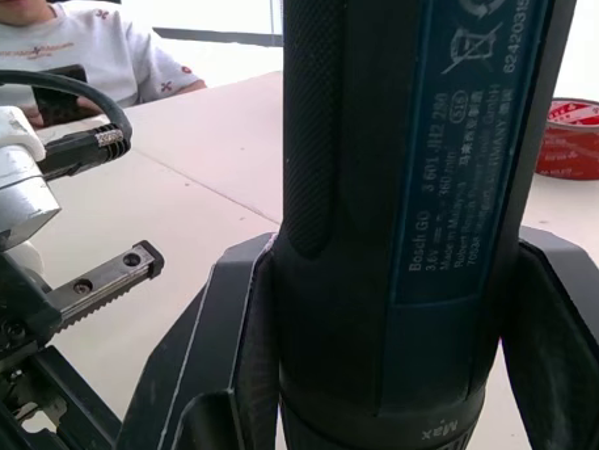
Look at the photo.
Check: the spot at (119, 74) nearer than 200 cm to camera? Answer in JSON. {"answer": true}
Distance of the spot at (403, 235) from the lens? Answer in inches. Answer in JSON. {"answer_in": 2.5}
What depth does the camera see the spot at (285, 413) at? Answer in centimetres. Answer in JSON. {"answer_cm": 9.7}
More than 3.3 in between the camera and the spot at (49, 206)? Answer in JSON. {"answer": true}
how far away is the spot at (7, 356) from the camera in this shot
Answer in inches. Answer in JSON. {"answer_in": 5.5}
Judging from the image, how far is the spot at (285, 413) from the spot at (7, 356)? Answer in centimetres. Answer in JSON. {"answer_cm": 9.0}
